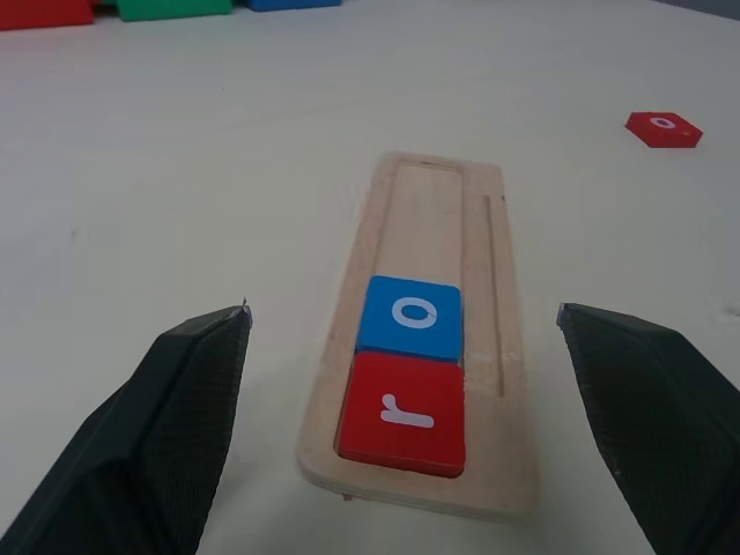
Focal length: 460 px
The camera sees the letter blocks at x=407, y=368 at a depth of 127mm.
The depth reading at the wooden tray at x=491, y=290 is 161mm.
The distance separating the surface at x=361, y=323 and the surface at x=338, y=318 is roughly 10mm.
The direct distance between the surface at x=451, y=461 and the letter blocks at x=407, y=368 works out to 28mm.
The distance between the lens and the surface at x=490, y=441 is 117mm.
